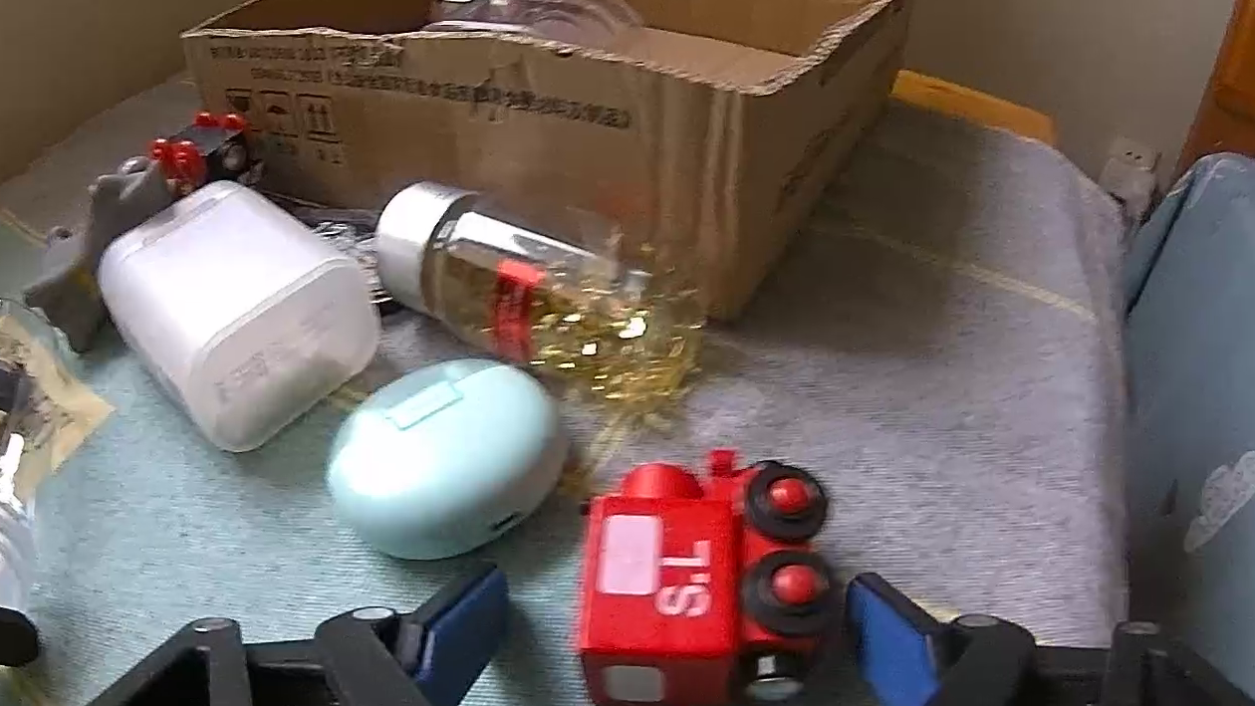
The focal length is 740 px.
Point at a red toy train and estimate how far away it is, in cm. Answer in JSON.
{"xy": [712, 604], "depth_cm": 13.4}
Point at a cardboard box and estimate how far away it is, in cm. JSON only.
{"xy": [701, 132], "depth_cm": 18.1}
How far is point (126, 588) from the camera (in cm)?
14.9
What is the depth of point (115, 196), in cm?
18.7
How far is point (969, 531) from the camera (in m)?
0.183
